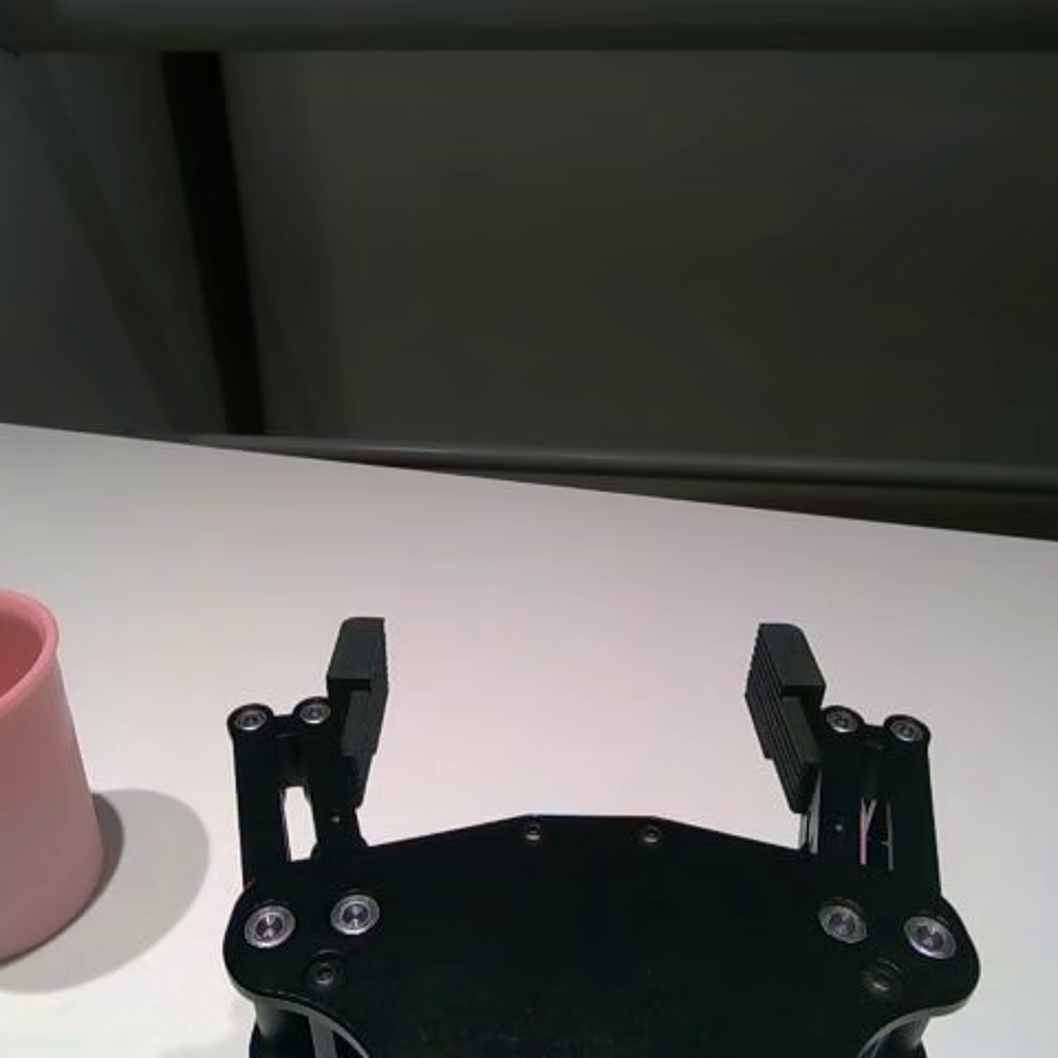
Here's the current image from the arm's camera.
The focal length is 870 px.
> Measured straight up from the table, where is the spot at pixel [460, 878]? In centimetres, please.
12.5 cm
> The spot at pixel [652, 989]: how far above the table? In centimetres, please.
12.5 cm
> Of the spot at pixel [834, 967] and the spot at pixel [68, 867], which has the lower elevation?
The spot at pixel [68, 867]
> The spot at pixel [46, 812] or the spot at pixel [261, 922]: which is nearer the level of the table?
The spot at pixel [46, 812]
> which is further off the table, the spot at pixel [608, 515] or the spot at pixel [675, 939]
The spot at pixel [675, 939]
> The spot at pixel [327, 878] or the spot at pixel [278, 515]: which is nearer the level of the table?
The spot at pixel [278, 515]
